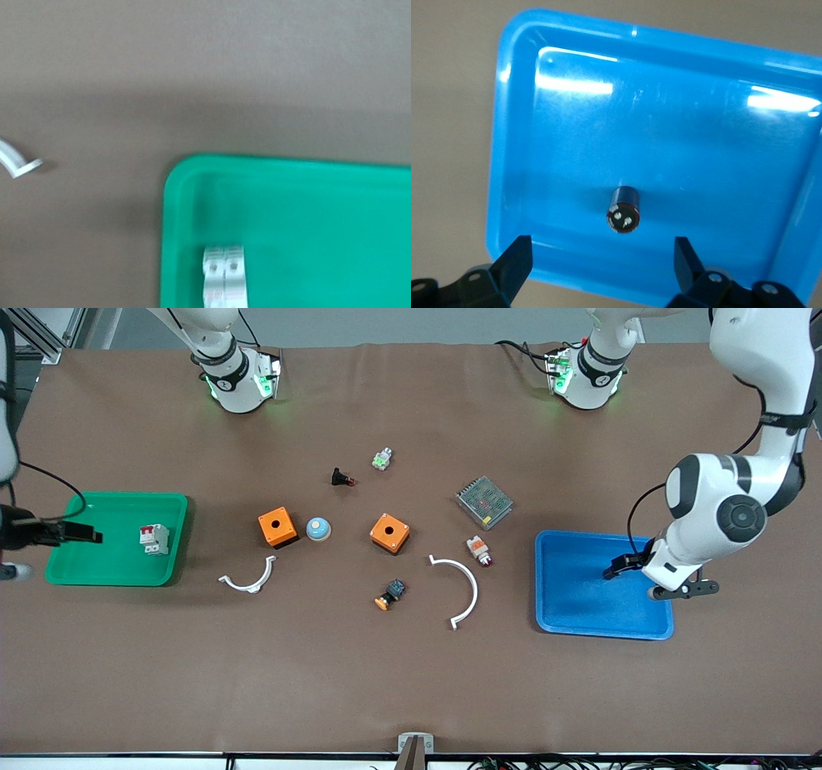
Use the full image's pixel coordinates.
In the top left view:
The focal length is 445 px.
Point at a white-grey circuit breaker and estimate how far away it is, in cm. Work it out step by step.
Position in the image: (227, 292)
Opposite edges: (202, 294), (246, 292)
Apparent size = √((246 - 202)² + (294 - 292)²) = 44 px
Actual size ≈ 3.6 cm
Depth = focal length × actual size / apparent size = 445 × 3.6 / 44 = 36.4 cm
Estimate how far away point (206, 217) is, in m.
0.416
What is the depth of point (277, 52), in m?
0.364
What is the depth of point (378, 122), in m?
0.373
